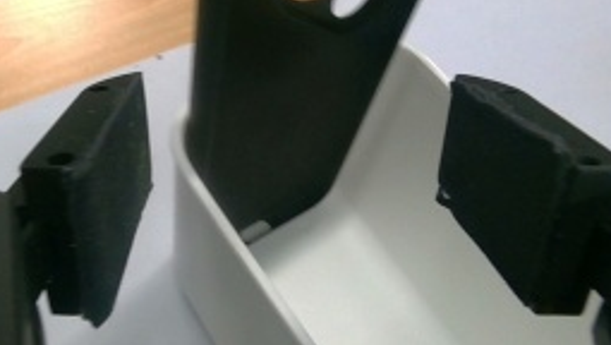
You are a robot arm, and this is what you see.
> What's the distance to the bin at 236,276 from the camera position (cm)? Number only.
13.8
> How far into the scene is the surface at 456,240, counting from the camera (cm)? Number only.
20.3
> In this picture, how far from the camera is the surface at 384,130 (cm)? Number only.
20.9
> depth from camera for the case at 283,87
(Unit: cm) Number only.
15.0
